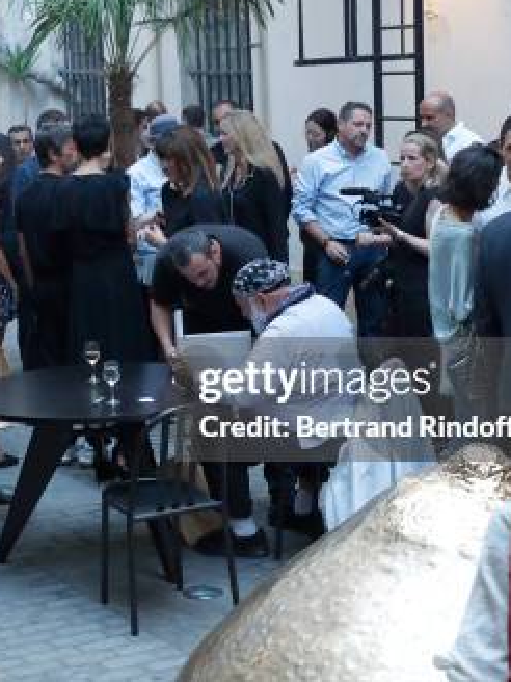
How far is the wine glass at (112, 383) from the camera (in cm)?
654.3
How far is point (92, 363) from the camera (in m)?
6.795
